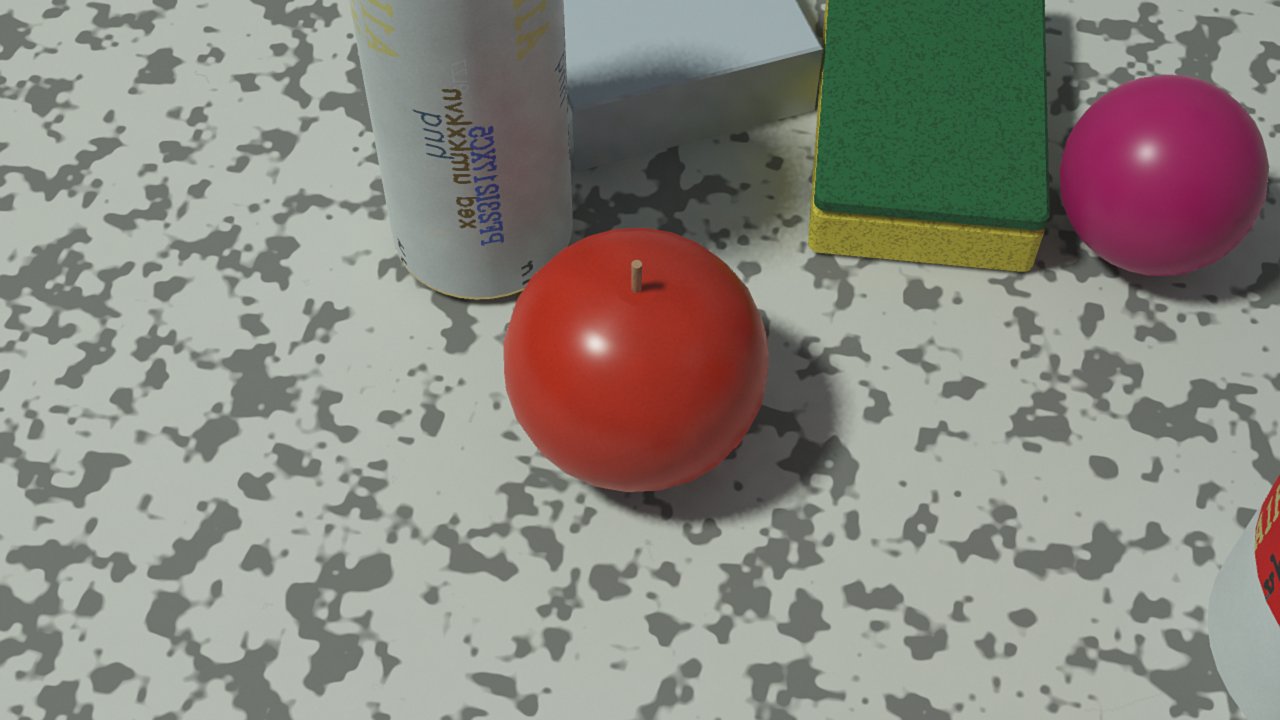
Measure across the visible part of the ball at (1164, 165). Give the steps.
Real size ≈ 5.5 cm
Edge pixels: (1164, 75), (1164, 275)
Size in pixels = 275 − 75 = 200 px
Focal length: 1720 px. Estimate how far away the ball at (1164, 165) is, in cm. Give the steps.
Depth = focal length × real size / size in pixels = 1720 × 5.5 / 200 = 47.3 cm
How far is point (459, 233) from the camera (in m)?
0.47
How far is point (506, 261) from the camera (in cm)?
48.1
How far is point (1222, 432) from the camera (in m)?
0.48
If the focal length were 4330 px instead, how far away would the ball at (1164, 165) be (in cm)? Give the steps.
Depth = focal length × real size / size in pixels = 4330 × 5.5 / 200 = 119.1 cm
